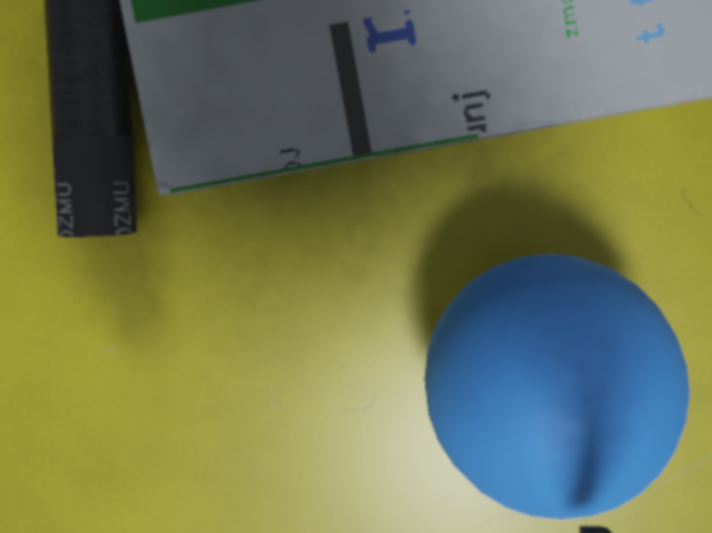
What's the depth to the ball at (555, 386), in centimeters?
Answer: 12.7 centimeters.
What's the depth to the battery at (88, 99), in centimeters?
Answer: I'd say 16.6 centimeters.
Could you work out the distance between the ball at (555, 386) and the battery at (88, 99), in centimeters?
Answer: It's about 12.3 centimeters.
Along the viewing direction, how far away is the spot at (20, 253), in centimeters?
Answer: Looks like 19.0 centimeters.
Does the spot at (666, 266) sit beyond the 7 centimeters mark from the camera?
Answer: yes
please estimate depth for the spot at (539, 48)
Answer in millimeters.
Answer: About 160 millimeters.
